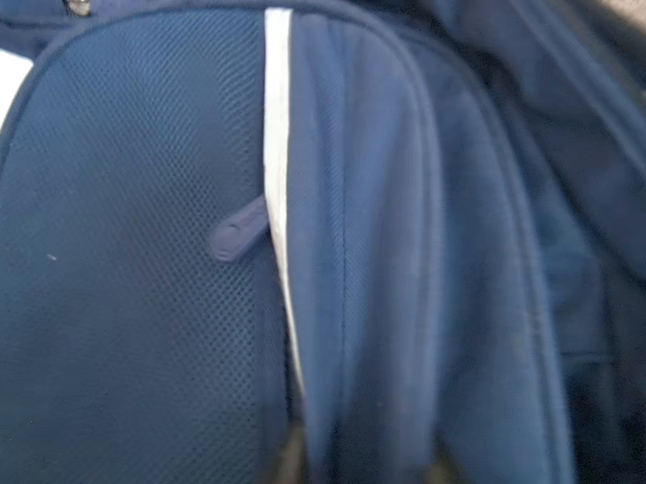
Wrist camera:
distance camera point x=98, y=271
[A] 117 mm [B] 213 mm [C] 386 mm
[A] 117 mm
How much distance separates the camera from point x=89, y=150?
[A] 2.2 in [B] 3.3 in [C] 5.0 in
[C] 5.0 in
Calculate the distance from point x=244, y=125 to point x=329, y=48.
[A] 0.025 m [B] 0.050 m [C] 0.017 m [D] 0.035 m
[D] 0.035 m
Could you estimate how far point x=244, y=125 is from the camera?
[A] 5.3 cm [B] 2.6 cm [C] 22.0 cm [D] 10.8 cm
[D] 10.8 cm
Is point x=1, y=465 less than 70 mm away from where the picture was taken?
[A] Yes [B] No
[B] No
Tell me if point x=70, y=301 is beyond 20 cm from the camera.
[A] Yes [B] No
[B] No
